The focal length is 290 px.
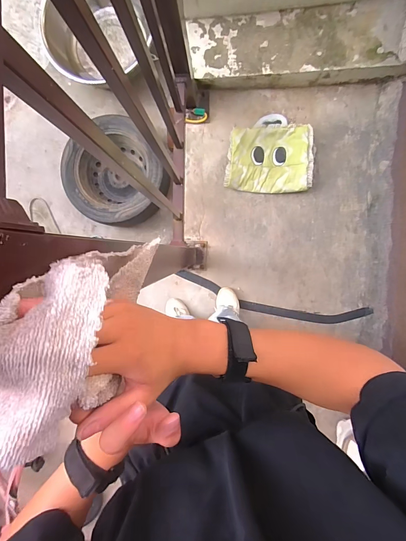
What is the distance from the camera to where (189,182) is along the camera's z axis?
1393 mm

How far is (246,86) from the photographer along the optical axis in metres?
1.320

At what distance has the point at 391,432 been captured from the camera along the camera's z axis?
240mm

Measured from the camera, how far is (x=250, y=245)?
139.4 centimetres

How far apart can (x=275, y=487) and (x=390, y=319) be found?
1290 millimetres

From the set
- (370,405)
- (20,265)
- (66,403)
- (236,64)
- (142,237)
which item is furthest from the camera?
(142,237)

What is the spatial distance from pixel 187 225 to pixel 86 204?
64.7 centimetres

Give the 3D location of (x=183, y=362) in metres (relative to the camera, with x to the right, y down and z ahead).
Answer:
(-0.018, 0.084, 0.268)

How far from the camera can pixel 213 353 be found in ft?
0.915

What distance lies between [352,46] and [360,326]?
120.1cm

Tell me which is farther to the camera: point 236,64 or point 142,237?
point 142,237

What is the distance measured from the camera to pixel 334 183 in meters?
1.347

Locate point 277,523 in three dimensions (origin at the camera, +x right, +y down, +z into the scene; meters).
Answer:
(0.054, 0.185, 0.213)

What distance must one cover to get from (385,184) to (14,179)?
207.4 centimetres

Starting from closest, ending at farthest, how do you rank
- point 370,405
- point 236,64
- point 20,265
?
1. point 20,265
2. point 370,405
3. point 236,64

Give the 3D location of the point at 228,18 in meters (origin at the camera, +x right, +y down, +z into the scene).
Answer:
(0.109, -1.066, 1.241)

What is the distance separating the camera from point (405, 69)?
1.248 meters

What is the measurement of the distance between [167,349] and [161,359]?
0.034ft

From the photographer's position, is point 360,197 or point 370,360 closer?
point 370,360

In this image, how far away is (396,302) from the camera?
1.257 meters

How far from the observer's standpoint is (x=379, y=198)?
1326 mm

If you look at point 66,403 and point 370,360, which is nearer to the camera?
point 66,403

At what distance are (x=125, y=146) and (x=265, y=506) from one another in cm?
188.9
